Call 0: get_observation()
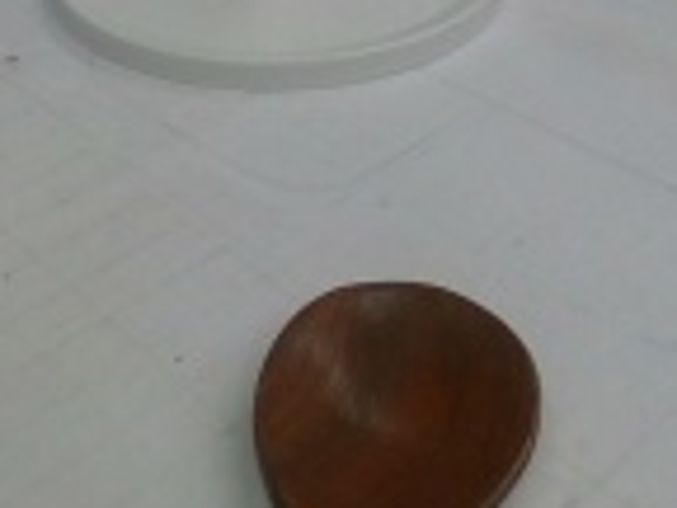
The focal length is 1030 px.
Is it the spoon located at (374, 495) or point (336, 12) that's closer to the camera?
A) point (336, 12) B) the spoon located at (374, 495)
B
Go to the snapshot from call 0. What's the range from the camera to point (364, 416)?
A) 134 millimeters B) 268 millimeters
B
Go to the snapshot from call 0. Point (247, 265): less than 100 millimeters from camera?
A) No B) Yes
A
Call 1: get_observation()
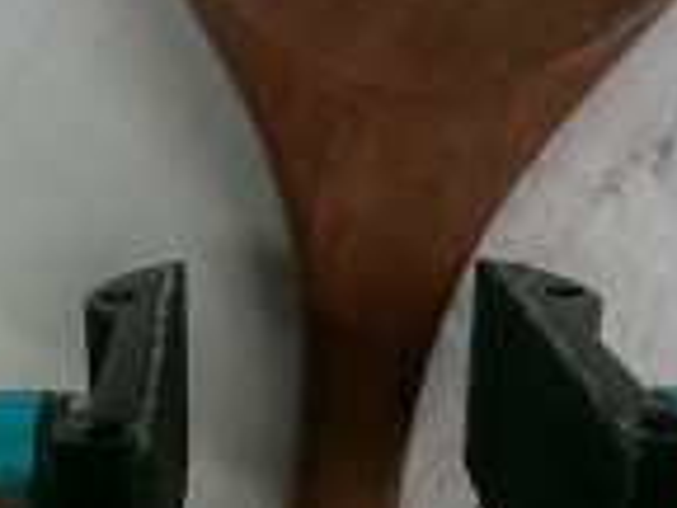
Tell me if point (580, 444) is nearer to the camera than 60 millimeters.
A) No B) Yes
A
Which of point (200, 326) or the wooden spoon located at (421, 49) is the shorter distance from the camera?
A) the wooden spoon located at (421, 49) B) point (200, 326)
A
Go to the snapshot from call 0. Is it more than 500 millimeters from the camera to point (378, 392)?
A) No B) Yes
A
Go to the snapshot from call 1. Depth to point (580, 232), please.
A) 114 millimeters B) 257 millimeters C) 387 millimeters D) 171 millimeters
A
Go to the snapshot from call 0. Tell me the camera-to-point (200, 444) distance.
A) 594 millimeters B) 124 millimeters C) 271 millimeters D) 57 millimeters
C
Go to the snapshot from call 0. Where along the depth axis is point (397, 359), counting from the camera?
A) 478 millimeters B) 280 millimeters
B
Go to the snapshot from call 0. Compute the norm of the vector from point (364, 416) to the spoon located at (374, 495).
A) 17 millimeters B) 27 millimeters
B
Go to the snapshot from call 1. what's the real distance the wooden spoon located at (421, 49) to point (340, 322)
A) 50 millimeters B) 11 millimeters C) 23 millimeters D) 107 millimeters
C
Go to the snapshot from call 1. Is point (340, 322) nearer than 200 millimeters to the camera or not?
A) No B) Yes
B
